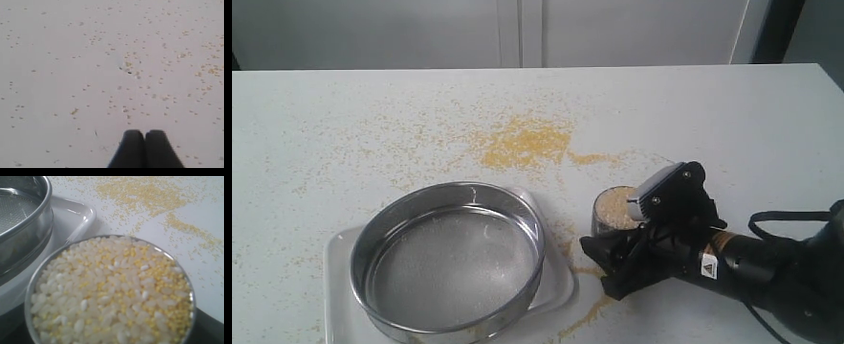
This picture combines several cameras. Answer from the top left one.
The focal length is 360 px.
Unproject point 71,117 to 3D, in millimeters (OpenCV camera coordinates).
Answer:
(-33, 27, 302)

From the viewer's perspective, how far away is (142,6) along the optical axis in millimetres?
394

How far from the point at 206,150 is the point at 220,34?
0.433 ft

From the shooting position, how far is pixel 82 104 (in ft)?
1.016

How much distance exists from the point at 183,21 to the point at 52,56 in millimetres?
136

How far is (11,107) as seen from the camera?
31.8cm

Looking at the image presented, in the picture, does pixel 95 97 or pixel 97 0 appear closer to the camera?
pixel 95 97

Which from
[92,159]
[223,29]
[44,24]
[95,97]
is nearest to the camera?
[92,159]

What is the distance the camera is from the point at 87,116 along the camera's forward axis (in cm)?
30.1

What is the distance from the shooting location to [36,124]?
30.3 centimetres

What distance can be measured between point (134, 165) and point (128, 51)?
26.0 centimetres

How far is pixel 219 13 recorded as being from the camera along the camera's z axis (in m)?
0.369

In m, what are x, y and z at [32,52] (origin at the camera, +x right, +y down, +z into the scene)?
(-0.077, -0.032, 0.364)

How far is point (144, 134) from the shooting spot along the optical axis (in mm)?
111

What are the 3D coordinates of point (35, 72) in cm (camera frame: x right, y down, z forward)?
(-7.1, -1.1, 34.3)

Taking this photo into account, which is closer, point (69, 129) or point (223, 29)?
point (69, 129)

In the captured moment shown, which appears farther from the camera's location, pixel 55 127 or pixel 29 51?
pixel 29 51

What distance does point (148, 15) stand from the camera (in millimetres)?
382

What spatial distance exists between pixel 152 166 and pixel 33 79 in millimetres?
259

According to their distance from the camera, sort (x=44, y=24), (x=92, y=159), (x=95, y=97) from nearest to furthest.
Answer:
(x=92, y=159)
(x=95, y=97)
(x=44, y=24)

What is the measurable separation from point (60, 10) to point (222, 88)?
0.202m

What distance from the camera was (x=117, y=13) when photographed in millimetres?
391

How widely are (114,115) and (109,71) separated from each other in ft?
0.168
